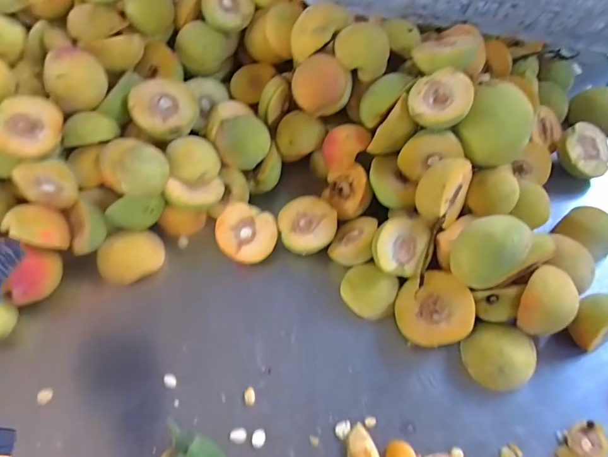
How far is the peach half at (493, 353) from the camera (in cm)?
37.4
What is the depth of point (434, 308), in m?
0.383
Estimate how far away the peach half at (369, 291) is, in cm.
41.5
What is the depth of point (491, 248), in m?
0.336
